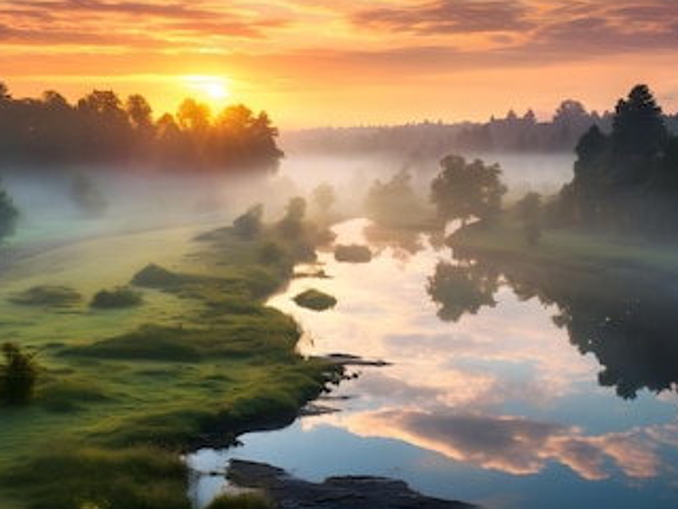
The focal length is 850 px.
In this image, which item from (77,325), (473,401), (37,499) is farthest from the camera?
(77,325)

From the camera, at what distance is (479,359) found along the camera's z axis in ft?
223

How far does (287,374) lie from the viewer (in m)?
57.0

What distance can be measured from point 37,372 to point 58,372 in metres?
3.92

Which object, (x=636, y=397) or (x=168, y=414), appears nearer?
(x=168, y=414)

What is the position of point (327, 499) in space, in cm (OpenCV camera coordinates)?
(-56, 1118, 3896)

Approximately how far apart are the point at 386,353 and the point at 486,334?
14.2 metres

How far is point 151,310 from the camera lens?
7503cm

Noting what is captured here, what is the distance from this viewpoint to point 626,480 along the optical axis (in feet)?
138

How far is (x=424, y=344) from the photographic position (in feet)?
237

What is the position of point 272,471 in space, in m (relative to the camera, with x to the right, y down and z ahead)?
(-3.32, 10.73, 41.95)

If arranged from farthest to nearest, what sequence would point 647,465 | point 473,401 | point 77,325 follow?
point 77,325, point 473,401, point 647,465

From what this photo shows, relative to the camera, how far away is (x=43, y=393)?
157 ft

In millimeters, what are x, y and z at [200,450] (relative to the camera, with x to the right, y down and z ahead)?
(-7350, 10351, 44613)

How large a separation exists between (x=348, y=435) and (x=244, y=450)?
6.29 m

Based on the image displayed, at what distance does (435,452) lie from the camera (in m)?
45.6

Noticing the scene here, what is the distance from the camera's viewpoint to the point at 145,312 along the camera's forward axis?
7388 centimetres

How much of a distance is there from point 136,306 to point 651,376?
43684 millimetres

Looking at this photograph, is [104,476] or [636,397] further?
[636,397]

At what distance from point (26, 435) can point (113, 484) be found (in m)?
7.88

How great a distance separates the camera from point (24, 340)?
62936 mm

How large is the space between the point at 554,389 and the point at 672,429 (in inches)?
395

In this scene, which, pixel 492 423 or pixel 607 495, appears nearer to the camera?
pixel 607 495
